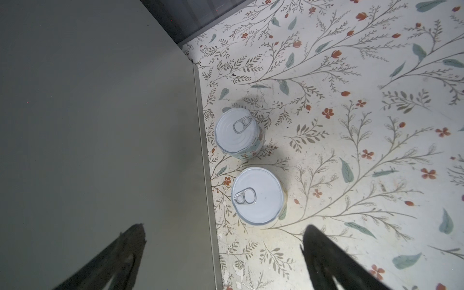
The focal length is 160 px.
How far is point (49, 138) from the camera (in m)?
0.125
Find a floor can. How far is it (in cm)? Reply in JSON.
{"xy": [258, 195], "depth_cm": 23.0}
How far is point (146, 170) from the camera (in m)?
0.203
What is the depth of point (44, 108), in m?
0.127
